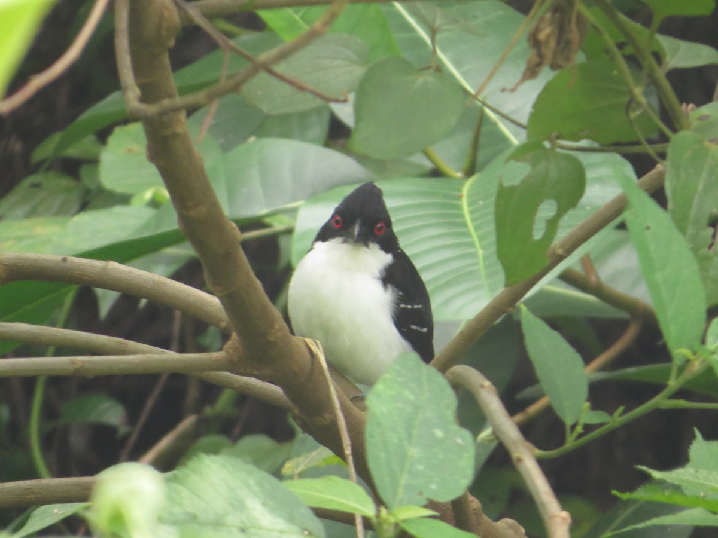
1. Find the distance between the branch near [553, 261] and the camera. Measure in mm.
752 millimeters
